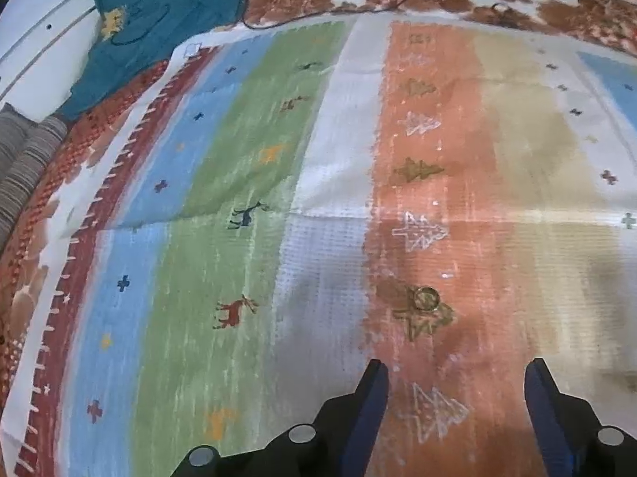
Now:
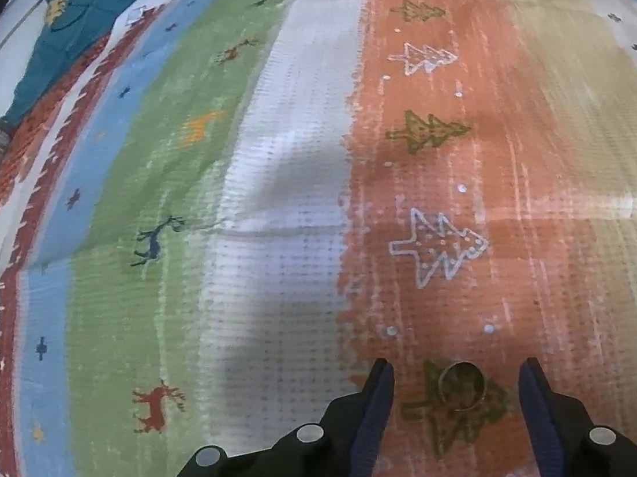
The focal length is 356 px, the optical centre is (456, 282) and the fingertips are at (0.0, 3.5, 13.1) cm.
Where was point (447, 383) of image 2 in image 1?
[419, 299]
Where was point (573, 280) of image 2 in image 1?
[498, 254]
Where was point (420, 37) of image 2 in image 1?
[418, 107]
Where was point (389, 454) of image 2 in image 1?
[383, 335]
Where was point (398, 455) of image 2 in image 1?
[388, 336]
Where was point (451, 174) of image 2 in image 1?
[429, 195]
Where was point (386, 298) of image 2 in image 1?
[389, 256]
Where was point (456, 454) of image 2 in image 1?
[421, 339]
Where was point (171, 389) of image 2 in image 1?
[248, 300]
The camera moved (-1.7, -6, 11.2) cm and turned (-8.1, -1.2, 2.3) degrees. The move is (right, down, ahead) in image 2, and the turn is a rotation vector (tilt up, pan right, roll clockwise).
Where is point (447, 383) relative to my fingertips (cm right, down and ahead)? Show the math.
Match in image 1: (419, 299)
Lens distortion: small
With the camera's turn undone = (419, 299) rotated by (8.1, 1.2, -2.3) degrees = (426, 250)
Shift in y = 250 - 383 = -133 px
Pixels from centre = 250 - 282 = -32 px
Depth = (focal length · move down - pixels from centre · move ahead) / shift = (356 · (-6) - (-32) · 11.2) / (-133) = (-2136 - (-358.4)) / (-133) = -1777.6 / (-133) = 13.4 cm
Right of the camera = (x - centre x) · depth / focal length = (447 - 456) · 13.4 / 356 = -0.3 cm
Down from the camera = (y - centre y) · depth / focal length = (383 - 282) · 13.4 / 356 = 3.8 cm
From the fingertips = (right, down, depth) - fingertips = (-0.3, 3.8, 13.4) - (0.0, 3.5, 13.1) = (-0.3, 0.3, 0.3) cm
Between the fingers? yes
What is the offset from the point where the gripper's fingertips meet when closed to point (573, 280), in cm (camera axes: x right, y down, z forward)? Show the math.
Match in image 1: (498, 254)
Lens distortion: small
With the camera's turn undone = (498, 254) rotated by (8.1, 1.2, -2.3) degrees = (504, 200)
Shift in y = 200 - 280 = -80 px
Pixels from centre = 200 - 282 = -82 px
Depth = (focal length · move down - pixels from centre · move ahead) / shift = (356 · (-6) - (-82) · 11.2) / (-80) = (-2136 - (-918.4)) / (-80) = -1217.6 / (-80) = 15.2 cm
Right of the camera ≈ 5.2 cm
Down from the camera ≈ -0.1 cm
From the fingertips = (right, down, depth) - fingertips = (5.2, -0.1, 15.2) - (0.0, 3.5, 13.1) = (5.2, -3.6, 2.1) cm
Between the fingers? no
